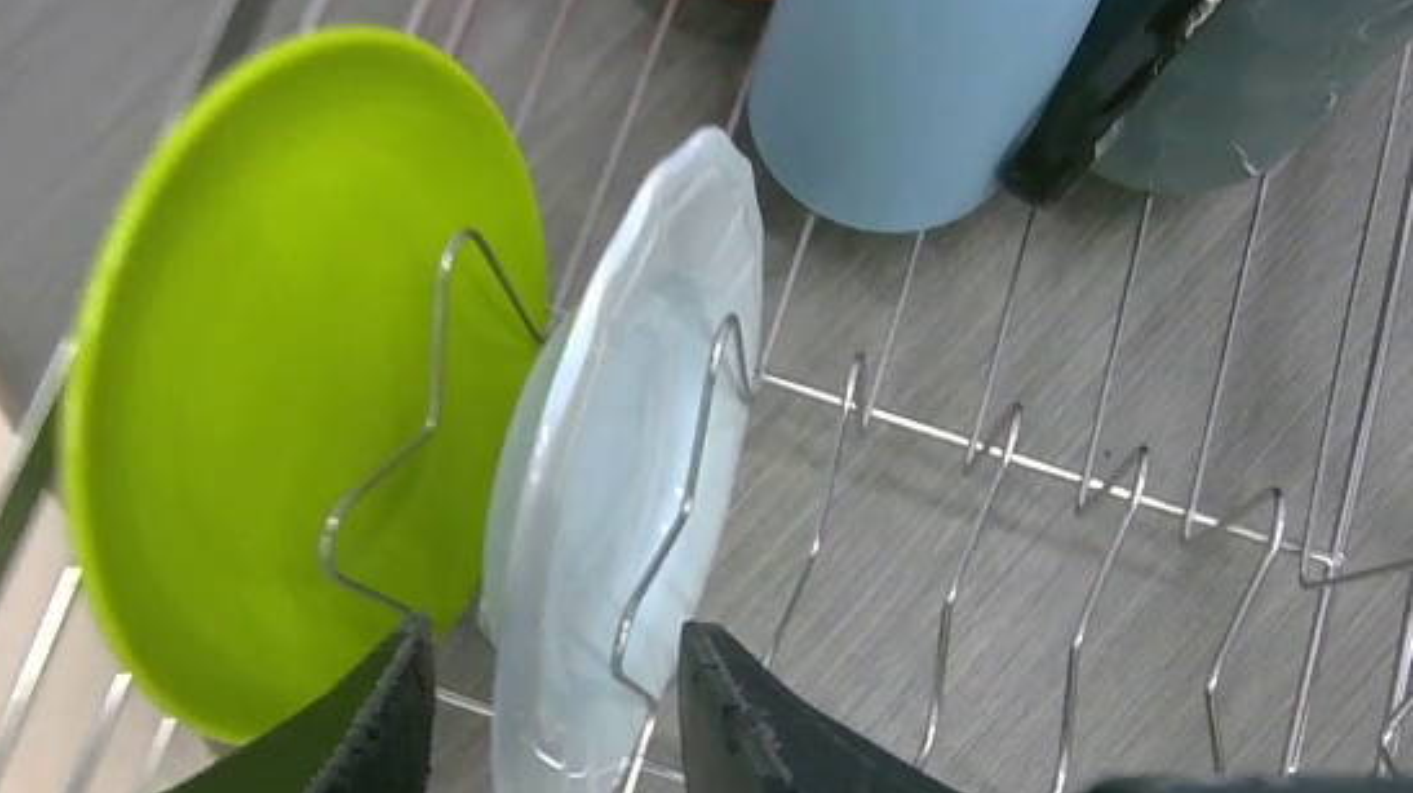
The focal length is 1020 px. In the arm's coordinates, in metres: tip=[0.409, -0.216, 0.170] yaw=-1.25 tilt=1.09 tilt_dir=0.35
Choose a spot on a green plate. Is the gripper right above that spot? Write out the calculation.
Green plate: at (277, 355)
Going straight down, the gripper lands at: (571, 644)
Offset right in the picture ≈ -0.059 m
Offset up in the picture ≈ 0.058 m
Picture right, in the arm's axes = (cos(yaw), sin(yaw)) = (cos(-1.25), sin(-1.25)) = (0.315, -0.949)
Picture up, in the arm's axes = (-sin(yaw), cos(yaw)) = (0.949, 0.315)
Move = offset right * picture right + offset up * picture up = -0.059 * (0.315, -0.949) + 0.058 * (0.949, 0.315) = (0.036, 0.074) m
New position = tip + move = (0.409, -0.216) + (0.036, 0.074) = (0.445, -0.142) m
Length of the move = sqrt(0.036^2 + 0.074^2) = 0.082 m
Lined up (within 0.02 m)? 0.082 >= 0.02, so no
